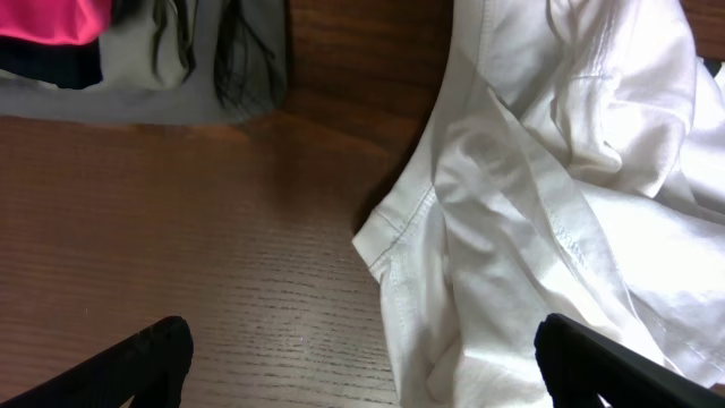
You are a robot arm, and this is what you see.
* **camera-nearest of point (303, 330) and point (492, 202):** point (492, 202)
* **measured depth of point (653, 299) (cm):** 17.4
* **Distance (point (425, 365), point (292, 345)) (cm):** 7.3
